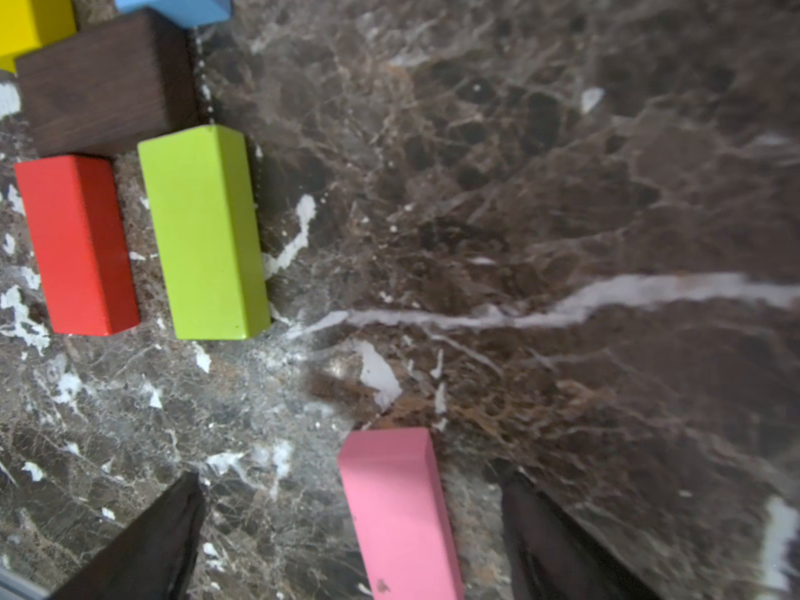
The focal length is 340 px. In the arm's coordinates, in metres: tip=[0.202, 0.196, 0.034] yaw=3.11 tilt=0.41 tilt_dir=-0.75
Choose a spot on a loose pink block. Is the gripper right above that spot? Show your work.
Loose pink block: at (393, 509)
Spot straight below the gripper: (363, 467)
Offset right in the image ≈ 0.009 m
Offset up in the image ≈ -0.013 m
Image right, in the arm's axes = (cos(yaw), sin(yaw)) = (cos(3.11), sin(3.11)) = (-1.000, 0.032)
Image up, in the arm's axes = (-sin(yaw), cos(yaw)) = (-0.032, -1.000)
Move = offset right × image right + offset up × image up = 0.009 × (-1.000, 0.032) + (-0.013) × (-0.032, -1.000) = (-0.009, 0.013) m
Goal = tip + move = (0.202, 0.196) + (-0.009, 0.013) = (0.193, 0.209) m
Distance to move = √((-0.009)² + 0.013²) = 0.016 m
Lined up (within 0.02 m)? 0.016 < 0.02, so yes
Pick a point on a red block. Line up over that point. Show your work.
Red block: at (74, 243)
Spot straight below the gripper: (363, 467)
Offset right in the image ≈ -0.107 m
Offset up in the image ≈ 0.063 m
Image right, in the arm's axes = (cos(yaw), sin(yaw)) = (cos(3.11), sin(3.11)) = (-1.000, 0.032)
Image up, in the arm's axes = (-sin(yaw), cos(yaw)) = (-0.032, -1.000)
Move = offset right × image right + offset up × image up = -0.107 × (-1.000, 0.032) + 0.063 × (-0.032, -1.000) = (0.105, -0.066) m
Goal = tip + move = (0.202, 0.196) + (0.105, -0.066) = (0.307, 0.130) m
Distance to move = √(0.105² + (-0.066)²) = 0.124 m
Lined up before moving (within 0.02 m)? 0.124 ≥ 0.02, so no
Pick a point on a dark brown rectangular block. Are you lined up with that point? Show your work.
Dark brown rectangular block: at (107, 82)
Spot straight below the gripper: (363, 467)
Offset right in the image ≈ -0.080 m
Offset up in the image ≈ 0.109 m
Image right, in the arm's axes = (cos(yaw), sin(yaw)) = (cos(3.11), sin(3.11)) = (-1.000, 0.032)
Image up, in the arm's axes = (-sin(yaw), cos(yaw)) = (-0.032, -1.000)
Move = offset right × image right + offset up × image up = -0.080 × (-1.000, 0.032) + 0.109 × (-0.032, -1.000) = (0.077, -0.112) m
Goal = tip + move = (0.202, 0.196) + (0.077, -0.112) = (0.279, 0.084) m
Distance to move = √(0.077² + (-0.112)²) = 0.136 m
Lined up (within 0.02 m)? 0.136 ≥ 0.02, so no
